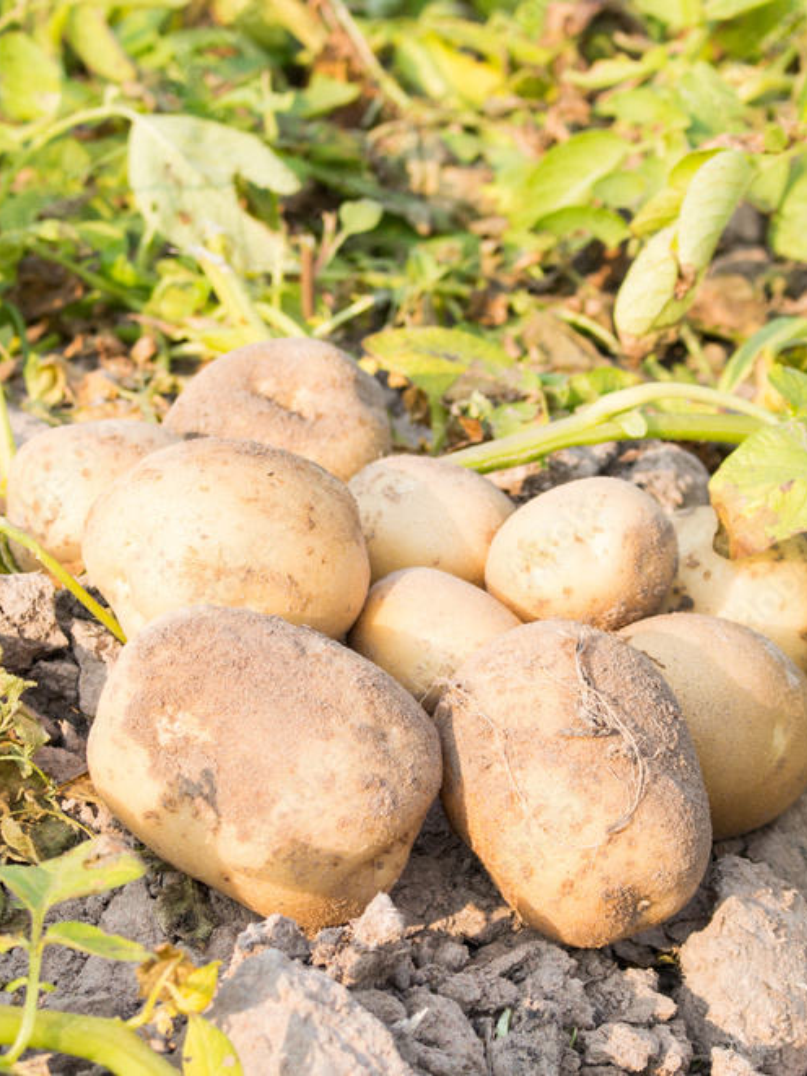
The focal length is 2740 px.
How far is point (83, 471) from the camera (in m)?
0.809
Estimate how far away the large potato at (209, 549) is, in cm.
76.3
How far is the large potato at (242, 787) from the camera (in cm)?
72.7
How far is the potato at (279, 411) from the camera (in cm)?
84.2
